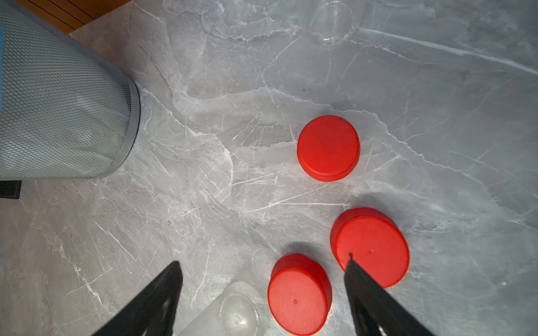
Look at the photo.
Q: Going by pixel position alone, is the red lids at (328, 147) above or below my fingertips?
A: Above
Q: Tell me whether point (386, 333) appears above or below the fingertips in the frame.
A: Below
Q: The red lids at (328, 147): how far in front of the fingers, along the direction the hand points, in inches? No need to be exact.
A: 5 inches
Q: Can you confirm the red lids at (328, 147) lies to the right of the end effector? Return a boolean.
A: True
